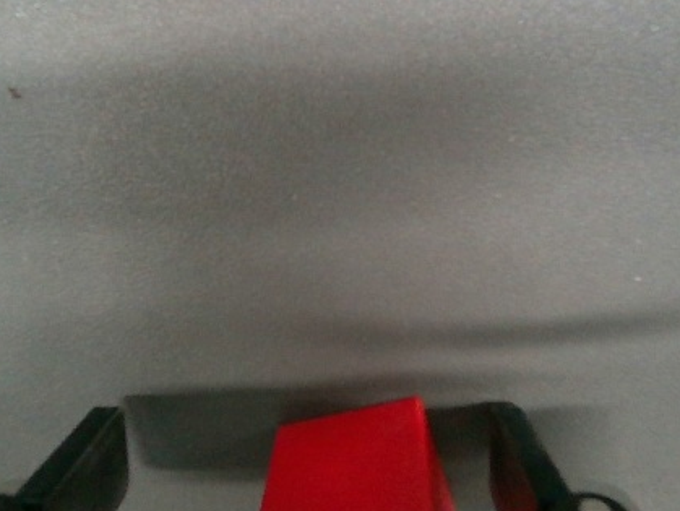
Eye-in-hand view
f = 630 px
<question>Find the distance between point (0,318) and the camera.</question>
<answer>About 14.1 centimeters.</answer>
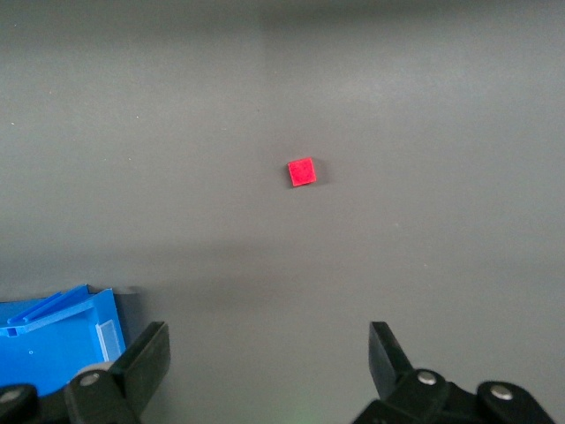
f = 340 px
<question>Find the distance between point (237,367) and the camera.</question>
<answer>About 63.1 centimeters.</answer>
